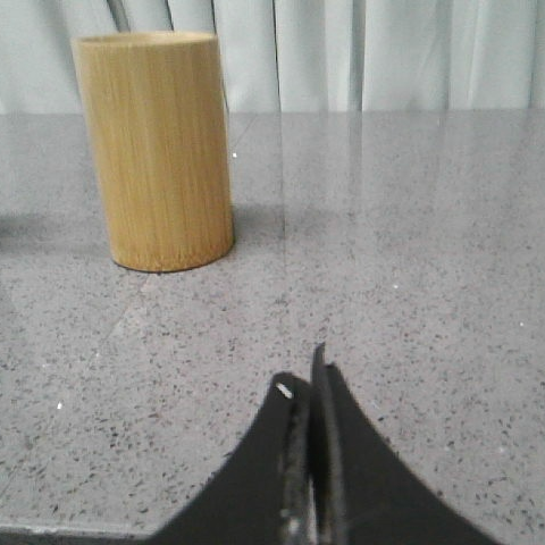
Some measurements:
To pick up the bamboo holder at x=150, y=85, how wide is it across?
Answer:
7.6 centimeters.
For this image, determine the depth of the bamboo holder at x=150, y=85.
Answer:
29.5 centimeters.
